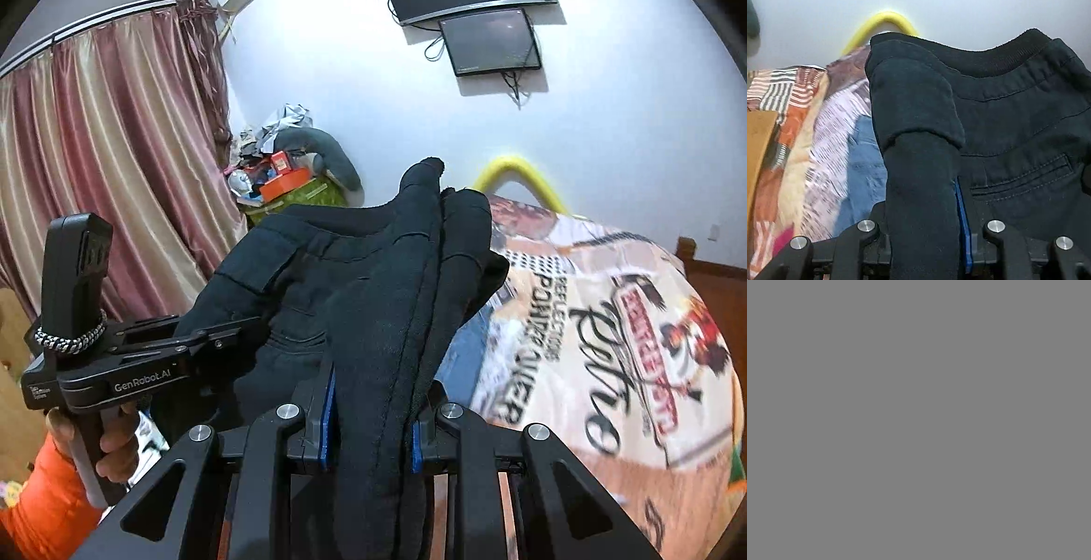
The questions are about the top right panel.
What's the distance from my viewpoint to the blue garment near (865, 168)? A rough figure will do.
0.41 meters
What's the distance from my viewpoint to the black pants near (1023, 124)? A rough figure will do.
0.16 meters
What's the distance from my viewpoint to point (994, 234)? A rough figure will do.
0.07 meters
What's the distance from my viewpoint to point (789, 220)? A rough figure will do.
0.31 meters
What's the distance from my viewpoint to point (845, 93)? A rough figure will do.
0.55 meters
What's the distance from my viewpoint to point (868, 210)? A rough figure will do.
0.36 meters
